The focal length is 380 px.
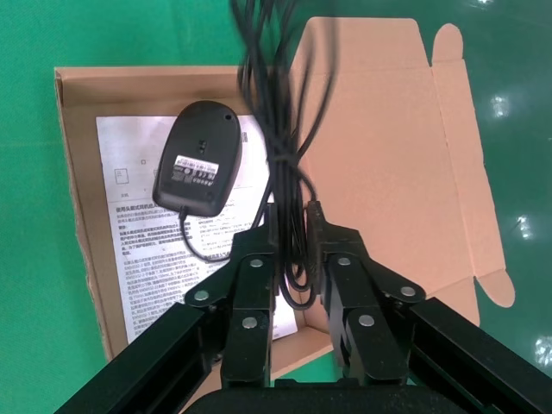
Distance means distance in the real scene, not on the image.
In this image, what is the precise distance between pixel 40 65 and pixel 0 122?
0.05 metres

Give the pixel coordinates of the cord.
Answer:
[291,172]

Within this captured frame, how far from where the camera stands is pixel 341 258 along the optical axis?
4.62 inches

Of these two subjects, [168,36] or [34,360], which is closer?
[34,360]

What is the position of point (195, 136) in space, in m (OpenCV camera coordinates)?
(-0.063, -0.055, 0.292)

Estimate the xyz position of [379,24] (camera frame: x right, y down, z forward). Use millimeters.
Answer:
(100, -177, 367)

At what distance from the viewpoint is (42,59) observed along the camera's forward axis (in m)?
0.27

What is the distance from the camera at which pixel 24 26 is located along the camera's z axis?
270 millimetres

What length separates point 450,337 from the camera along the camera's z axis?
85 millimetres

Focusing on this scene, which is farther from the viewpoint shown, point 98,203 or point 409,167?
point 409,167

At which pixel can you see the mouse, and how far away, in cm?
[197, 168], 29.0 cm

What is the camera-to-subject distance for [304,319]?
360mm

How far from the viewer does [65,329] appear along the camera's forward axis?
0.26 m

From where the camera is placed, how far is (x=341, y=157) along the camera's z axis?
0.34 metres

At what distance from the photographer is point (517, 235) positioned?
487 mm

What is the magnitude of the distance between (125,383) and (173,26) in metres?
0.33

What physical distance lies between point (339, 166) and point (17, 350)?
28.1 centimetres

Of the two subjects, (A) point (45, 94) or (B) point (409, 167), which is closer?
(A) point (45, 94)

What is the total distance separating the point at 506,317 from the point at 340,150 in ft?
1.01
